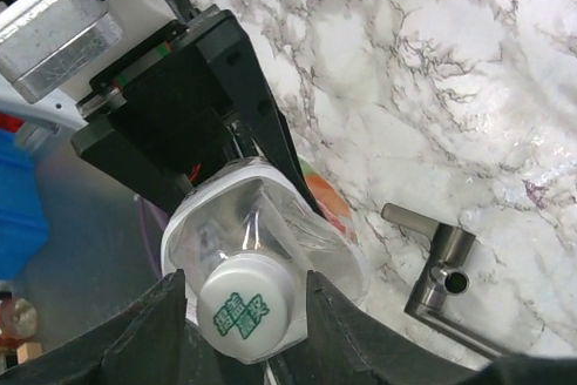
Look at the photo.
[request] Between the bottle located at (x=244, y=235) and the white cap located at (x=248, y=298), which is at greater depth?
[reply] I think the bottle.
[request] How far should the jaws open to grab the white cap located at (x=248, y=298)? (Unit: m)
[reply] Roughly 0.027 metres.
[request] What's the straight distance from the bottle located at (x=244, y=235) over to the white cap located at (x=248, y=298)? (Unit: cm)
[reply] That's roughly 4.5 centimetres.
